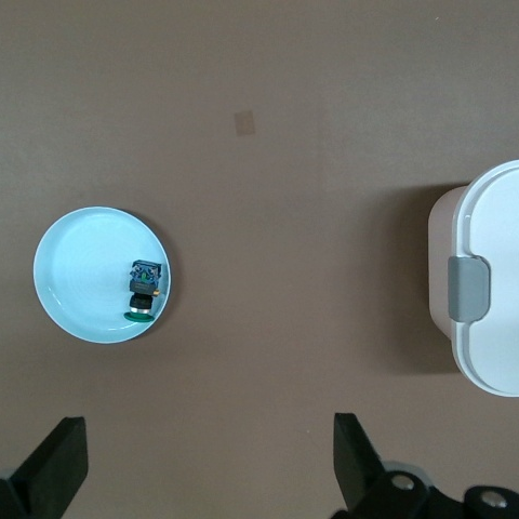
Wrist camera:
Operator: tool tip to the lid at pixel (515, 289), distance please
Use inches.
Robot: 14.3
